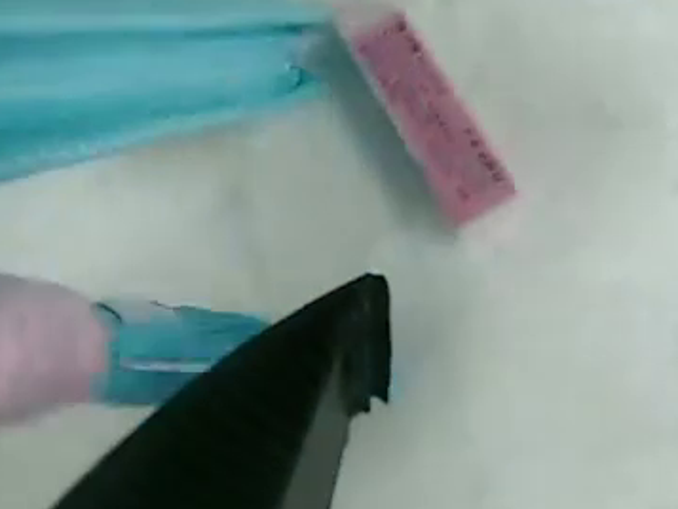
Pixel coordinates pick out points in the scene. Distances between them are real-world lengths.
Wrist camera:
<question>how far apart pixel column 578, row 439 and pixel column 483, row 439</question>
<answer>21 mm</answer>
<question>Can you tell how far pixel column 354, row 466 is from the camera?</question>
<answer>197 mm</answer>
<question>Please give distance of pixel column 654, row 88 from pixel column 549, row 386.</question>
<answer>72 mm</answer>
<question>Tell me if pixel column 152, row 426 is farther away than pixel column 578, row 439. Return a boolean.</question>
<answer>false</answer>
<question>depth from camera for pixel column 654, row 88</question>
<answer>187 mm</answer>
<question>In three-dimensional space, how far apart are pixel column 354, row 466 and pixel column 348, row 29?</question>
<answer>102 mm</answer>
